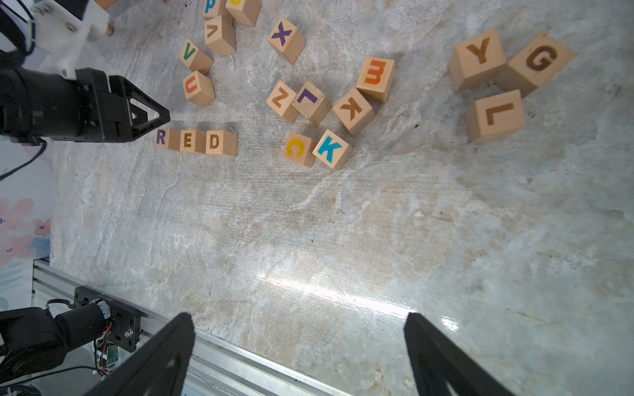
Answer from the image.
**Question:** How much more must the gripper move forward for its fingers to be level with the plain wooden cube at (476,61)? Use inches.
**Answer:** Something like 6.1 in.

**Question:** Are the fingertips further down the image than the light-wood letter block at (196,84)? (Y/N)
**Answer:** Y.

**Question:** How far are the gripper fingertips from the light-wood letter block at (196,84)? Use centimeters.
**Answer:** 32.7 cm.

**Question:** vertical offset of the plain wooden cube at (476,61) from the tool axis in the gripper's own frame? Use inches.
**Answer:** In the gripper's own frame, the vertical correction needed to align with the plain wooden cube at (476,61) is 4.0 in up.

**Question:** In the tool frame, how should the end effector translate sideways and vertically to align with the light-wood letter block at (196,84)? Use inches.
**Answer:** It's 5.9 in left and 3.2 in up in the gripper's frame.

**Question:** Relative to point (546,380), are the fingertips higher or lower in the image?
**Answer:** The fingertips are higher in the image.

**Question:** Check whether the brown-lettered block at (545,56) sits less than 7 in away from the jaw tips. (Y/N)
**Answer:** N

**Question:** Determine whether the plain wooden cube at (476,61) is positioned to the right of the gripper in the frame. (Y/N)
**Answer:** Y

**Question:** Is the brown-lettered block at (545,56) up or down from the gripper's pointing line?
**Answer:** For pointing at the brown-lettered block at (545,56), the required vertical shift in the tool frame is up.

